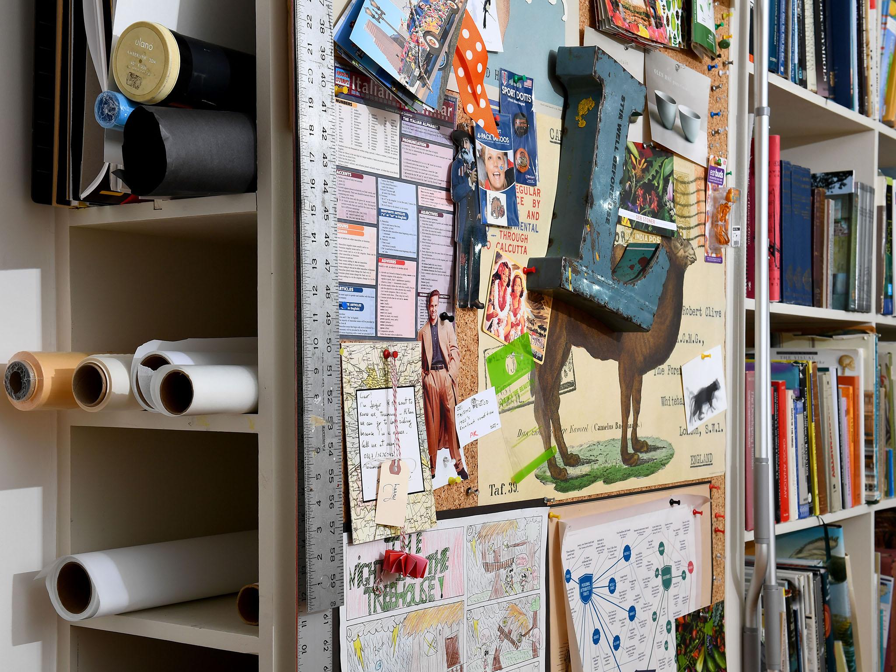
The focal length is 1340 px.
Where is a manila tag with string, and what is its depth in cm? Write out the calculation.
Pixel: (393, 466)
Edge pixels: (392, 525), (393, 351)
Apparent size = sqrt((393 - 392)**2 + (525 - 351)**2) = 174 px
Actual size ~ 15.8 cm
Depth = focal length * actual size / apparent size = 1340 * 15.8 / 174 = 121.7 cm
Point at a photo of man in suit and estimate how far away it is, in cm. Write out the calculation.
Pixel: (440, 384)
Edge pixels: (435, 289), (463, 479)
Apparent size = sqrt((463 - 435)**2 + (479 - 289)**2) = 192 px
Actual size ~ 18.3 cm
Depth = focal length * actual size / apparent size = 1340 * 18.3 / 192 = 127.7 cm
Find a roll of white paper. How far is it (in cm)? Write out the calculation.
Pixel: (152, 574)
Edge pixels: (47, 590), (257, 556)
Apparent size = sqrt((257 - 47)**2 + (590 - 556)**2) = 213 px
Actual size ~ 19.6 cm
Depth = focal length * actual size / apparent size = 1340 * 19.6 / 213 = 123.3 cm
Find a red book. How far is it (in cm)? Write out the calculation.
Pixel: (774, 218)
Edge pixels: (774, 135), (774, 300)
Apparent size = 300 - 135 = 165 px
Actual size ~ 22.7 cm
Depth = focal length * actual size / apparent size = 1340 * 22.7 / 165 = 184.4 cm
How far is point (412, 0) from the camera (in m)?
1.229
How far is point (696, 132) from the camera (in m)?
1.612
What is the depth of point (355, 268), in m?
1.208
